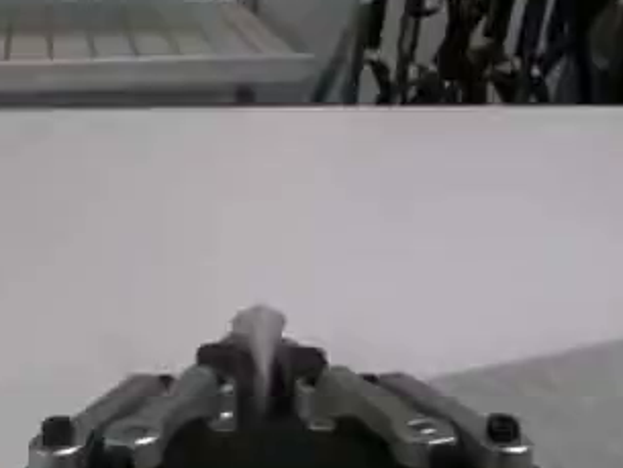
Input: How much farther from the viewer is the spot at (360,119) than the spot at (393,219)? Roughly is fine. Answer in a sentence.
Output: It's 16cm farther away.
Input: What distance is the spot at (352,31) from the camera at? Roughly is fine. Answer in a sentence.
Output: That's 87cm.
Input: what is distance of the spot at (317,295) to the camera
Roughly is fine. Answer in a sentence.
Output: The camera is 36cm from the spot at (317,295).
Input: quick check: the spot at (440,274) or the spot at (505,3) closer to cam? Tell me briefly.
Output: the spot at (440,274)
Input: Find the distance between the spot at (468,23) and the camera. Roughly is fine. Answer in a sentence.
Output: The camera is 104cm from the spot at (468,23).
